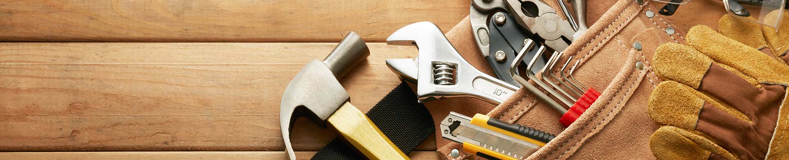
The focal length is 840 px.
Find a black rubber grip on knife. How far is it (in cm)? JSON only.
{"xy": [522, 130], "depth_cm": 80.9}
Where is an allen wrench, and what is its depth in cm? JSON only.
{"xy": [545, 98], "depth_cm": 83.3}
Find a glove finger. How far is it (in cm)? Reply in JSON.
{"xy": [683, 106], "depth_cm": 77.1}
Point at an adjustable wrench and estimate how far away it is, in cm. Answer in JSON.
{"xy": [442, 67], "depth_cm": 86.5}
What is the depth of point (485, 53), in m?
0.891
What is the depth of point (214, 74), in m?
0.933
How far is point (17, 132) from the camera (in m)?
0.918
